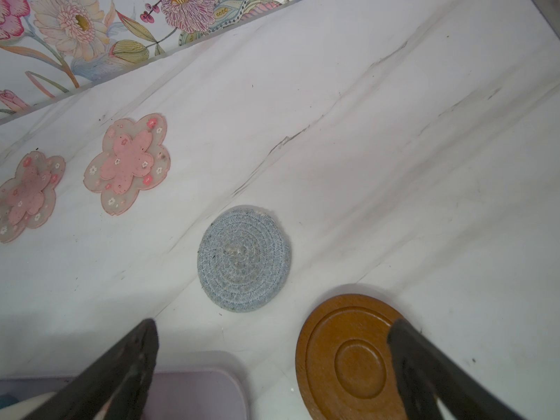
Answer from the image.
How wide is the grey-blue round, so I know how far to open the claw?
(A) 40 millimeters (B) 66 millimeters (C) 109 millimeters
(C)

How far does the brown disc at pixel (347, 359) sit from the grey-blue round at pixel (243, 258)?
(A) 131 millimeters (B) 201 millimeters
(A)

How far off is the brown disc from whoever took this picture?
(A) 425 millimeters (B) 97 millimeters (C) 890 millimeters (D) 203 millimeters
(D)

